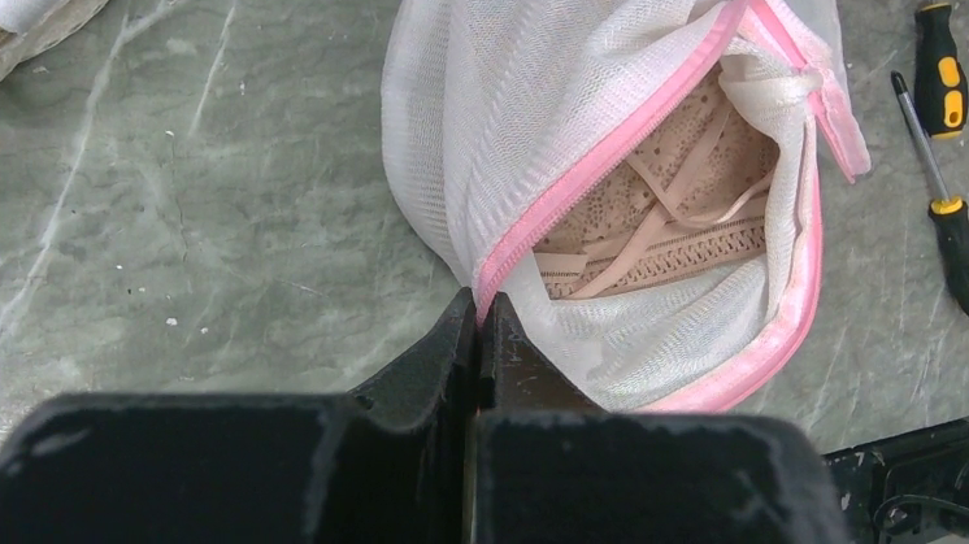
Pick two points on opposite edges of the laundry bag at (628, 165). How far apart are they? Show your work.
Physical size ~ 20.6 cm
Opposite edges: (385, 165), (869, 165)
Apparent size = 869 - 385 = 484 px
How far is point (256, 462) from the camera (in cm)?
3.2
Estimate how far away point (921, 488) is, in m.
0.397
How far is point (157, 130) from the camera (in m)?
0.195
